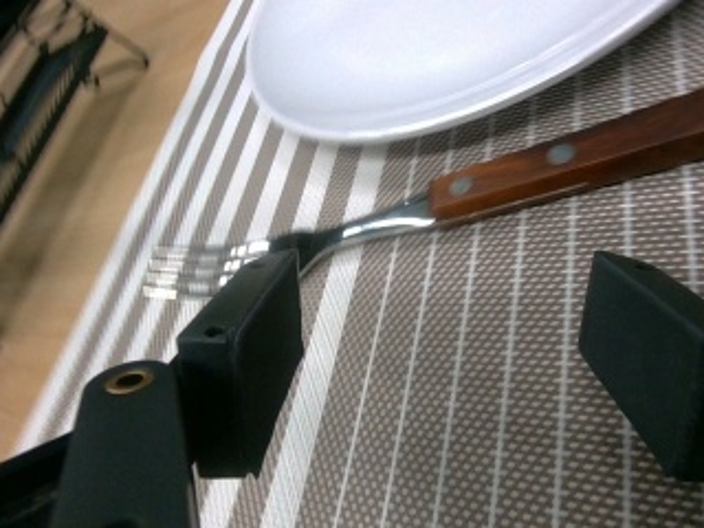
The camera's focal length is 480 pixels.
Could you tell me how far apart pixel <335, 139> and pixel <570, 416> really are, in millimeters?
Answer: Approx. 106 millimeters.
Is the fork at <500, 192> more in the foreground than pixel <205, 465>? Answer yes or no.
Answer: No.
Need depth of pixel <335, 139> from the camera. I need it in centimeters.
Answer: Approx. 15.5 centimeters.
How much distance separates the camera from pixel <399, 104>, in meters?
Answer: Approx. 0.153 meters.
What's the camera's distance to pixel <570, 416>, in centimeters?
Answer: Approx. 9.7 centimeters.
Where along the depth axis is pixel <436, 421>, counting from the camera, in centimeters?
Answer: Approx. 11.3 centimeters.
